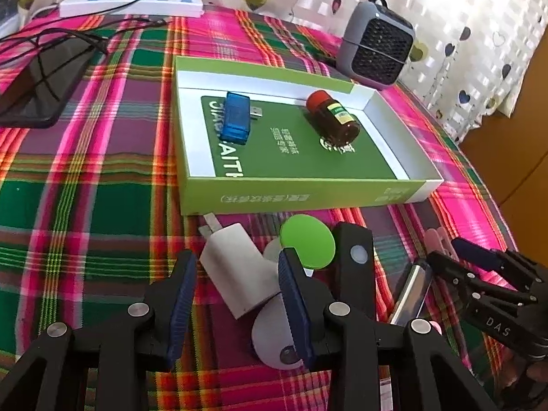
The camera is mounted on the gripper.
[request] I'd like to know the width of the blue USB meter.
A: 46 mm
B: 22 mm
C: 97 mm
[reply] B
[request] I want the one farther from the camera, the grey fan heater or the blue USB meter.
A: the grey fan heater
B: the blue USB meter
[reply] A
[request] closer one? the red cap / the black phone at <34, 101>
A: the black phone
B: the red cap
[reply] A
